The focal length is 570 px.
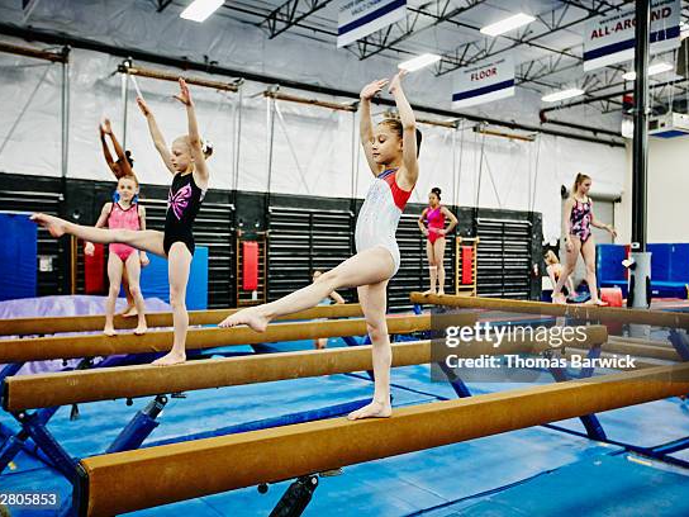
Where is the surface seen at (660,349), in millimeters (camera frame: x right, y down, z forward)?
(3007, 861, 5368)

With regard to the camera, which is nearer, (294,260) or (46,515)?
(46,515)

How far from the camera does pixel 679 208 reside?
1787 cm

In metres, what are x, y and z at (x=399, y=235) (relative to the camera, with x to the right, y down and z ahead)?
(1.36, -0.58, 14.09)

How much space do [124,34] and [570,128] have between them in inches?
520

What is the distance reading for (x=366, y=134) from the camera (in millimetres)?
2705

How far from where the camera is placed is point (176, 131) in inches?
449

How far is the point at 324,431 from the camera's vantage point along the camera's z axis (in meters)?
2.16

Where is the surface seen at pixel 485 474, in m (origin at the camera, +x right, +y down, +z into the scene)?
(0.99, 1.52, 4.00)

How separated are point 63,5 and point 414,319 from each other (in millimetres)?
8807

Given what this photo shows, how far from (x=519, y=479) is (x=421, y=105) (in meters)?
11.9

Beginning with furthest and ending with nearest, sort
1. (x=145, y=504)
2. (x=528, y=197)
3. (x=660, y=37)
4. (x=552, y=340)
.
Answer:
(x=528, y=197) → (x=660, y=37) → (x=552, y=340) → (x=145, y=504)

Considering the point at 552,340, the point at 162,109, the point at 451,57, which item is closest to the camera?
the point at 552,340

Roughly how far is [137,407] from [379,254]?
4312mm

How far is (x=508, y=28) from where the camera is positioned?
1015 centimetres

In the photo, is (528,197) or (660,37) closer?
(660,37)

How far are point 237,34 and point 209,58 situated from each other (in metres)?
0.84

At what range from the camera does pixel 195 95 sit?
11544 millimetres

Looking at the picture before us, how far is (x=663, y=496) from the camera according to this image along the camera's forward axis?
350 cm

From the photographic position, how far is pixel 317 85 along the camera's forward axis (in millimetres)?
12914

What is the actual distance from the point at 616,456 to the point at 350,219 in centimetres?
969

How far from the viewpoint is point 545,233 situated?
671 inches

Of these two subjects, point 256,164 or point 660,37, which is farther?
point 256,164
